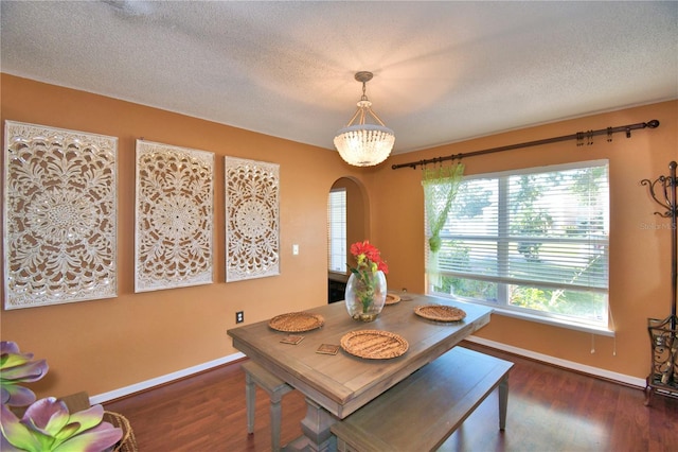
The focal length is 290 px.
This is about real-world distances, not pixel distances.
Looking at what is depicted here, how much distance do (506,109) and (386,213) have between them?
219 cm

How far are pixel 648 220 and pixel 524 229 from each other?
923mm

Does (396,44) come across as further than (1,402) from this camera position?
Yes

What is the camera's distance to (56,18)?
1484mm

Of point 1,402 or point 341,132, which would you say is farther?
point 341,132

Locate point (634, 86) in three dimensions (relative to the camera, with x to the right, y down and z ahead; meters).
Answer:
(2.26, -1.07, 2.22)

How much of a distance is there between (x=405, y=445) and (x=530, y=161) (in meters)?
3.04

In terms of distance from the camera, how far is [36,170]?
2.05 metres

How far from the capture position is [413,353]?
1.45 metres

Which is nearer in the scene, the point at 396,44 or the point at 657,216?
the point at 396,44

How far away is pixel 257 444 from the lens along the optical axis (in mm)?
1915

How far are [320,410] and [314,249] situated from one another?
8.19ft

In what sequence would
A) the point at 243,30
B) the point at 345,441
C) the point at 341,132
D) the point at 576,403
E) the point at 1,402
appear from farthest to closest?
the point at 576,403 > the point at 341,132 > the point at 243,30 > the point at 345,441 > the point at 1,402

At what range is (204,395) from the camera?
2471 mm

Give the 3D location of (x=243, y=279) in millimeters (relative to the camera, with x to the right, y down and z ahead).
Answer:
(-1030, 575, 3113)

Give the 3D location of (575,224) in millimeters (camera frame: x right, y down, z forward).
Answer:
(2309, -15, 2826)

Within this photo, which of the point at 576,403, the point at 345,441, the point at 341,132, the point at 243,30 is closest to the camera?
the point at 345,441

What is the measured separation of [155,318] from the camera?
259 cm

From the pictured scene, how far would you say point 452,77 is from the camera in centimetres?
210

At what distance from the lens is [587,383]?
8.64 feet

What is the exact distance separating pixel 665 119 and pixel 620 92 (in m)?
0.54

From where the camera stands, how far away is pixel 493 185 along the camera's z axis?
3.38 m

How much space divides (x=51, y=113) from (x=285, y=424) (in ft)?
9.38
